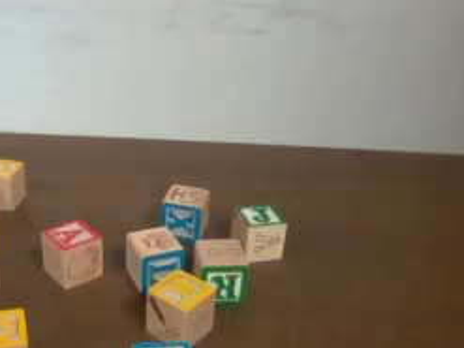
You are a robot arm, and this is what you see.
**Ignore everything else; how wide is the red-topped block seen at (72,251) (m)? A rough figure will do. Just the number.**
0.04

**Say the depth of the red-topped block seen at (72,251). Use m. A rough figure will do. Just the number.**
0.40

